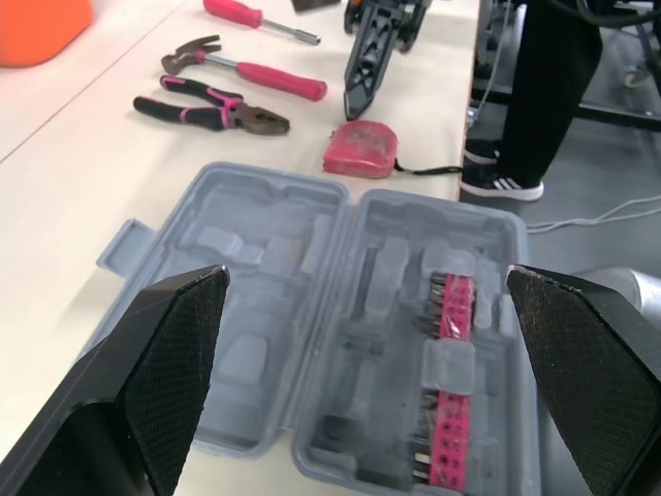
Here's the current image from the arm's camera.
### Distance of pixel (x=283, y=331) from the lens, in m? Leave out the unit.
0.253

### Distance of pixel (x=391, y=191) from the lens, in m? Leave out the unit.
0.306

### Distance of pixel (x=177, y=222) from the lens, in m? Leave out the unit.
0.291

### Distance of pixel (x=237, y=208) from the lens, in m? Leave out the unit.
0.314

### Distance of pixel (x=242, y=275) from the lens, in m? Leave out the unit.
0.275

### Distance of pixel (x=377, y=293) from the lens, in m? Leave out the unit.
0.260

